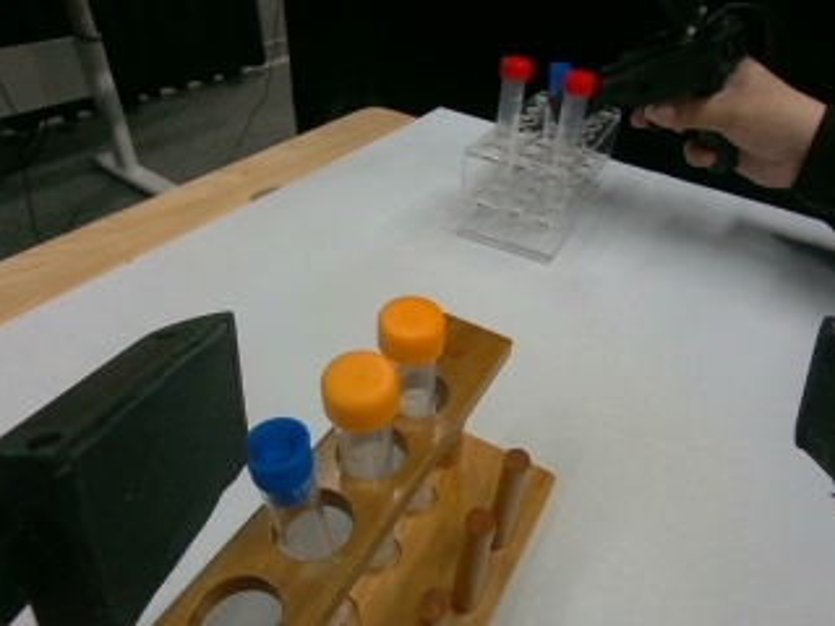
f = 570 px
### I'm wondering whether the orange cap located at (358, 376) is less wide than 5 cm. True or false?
True.

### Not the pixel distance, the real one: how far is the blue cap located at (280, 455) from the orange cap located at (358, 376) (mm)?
29 mm.

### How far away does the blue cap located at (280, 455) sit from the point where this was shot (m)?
0.136 m.

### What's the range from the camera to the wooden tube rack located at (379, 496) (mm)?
171 mm.

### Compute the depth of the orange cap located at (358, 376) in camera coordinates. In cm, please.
15.4 cm.

